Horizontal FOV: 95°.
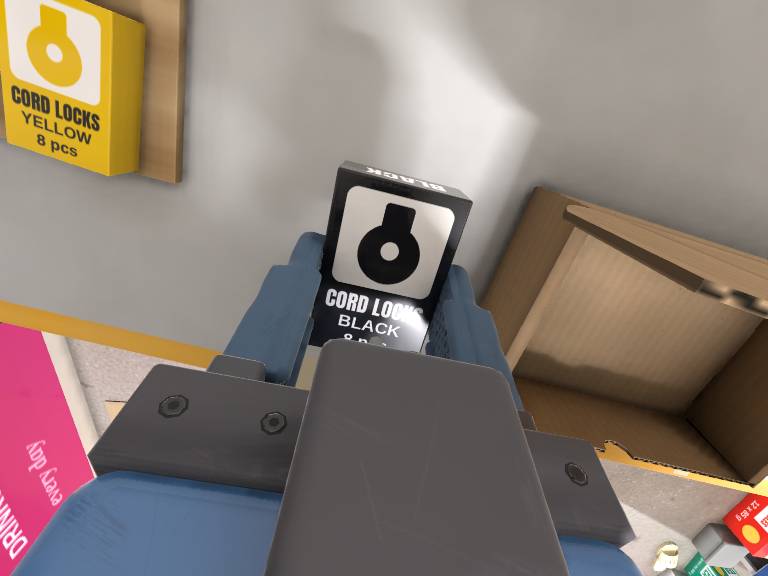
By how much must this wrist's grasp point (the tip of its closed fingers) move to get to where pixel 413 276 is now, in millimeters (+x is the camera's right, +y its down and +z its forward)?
(14, 1, -15)

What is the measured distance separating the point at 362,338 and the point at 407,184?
0.068 m

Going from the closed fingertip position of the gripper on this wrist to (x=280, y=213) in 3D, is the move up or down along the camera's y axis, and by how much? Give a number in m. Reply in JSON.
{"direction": "up", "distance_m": 0.044}

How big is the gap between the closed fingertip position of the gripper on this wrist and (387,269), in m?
0.017

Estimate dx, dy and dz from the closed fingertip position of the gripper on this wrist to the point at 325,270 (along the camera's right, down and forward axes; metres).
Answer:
(-0.022, -0.001, -0.016)

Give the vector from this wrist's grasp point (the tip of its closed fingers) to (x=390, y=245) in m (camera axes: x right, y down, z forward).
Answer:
(0.004, -0.011, -0.021)

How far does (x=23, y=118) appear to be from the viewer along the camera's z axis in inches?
7.17

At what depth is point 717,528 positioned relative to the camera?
1.558m

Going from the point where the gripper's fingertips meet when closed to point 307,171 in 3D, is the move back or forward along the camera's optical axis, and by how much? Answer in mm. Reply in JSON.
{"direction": "forward", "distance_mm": 67}

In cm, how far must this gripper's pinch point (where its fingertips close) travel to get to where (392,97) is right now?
11.7

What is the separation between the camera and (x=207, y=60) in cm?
20.0

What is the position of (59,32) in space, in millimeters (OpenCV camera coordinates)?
(-153, -120, 166)

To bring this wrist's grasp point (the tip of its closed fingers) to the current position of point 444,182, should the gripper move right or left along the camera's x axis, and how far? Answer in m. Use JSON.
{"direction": "right", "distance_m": 0.041}

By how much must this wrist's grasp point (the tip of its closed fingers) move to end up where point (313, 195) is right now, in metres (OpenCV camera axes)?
(-0.045, -0.055, 0.074)

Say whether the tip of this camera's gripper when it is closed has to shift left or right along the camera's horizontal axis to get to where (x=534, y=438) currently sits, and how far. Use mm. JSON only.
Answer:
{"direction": "right", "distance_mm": 34}

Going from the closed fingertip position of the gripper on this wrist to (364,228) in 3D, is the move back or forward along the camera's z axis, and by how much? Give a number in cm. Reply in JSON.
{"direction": "back", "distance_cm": 2.3}

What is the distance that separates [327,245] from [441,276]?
47mm

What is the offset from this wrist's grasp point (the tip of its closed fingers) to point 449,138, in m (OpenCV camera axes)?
(0.042, -0.086, 0.059)

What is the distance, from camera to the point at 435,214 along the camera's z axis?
0.435 feet

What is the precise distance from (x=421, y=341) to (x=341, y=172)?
0.079 metres
